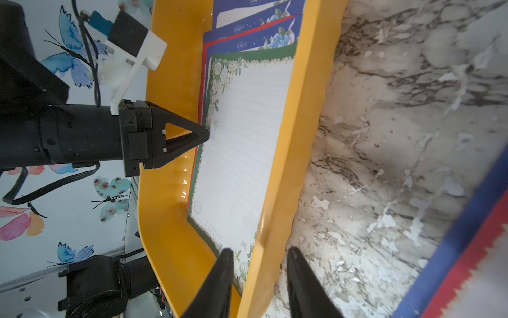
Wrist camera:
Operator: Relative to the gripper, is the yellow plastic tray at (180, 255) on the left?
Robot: yes
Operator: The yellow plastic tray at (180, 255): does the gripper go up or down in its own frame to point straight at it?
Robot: down
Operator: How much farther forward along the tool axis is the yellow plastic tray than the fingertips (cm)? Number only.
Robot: 10.4
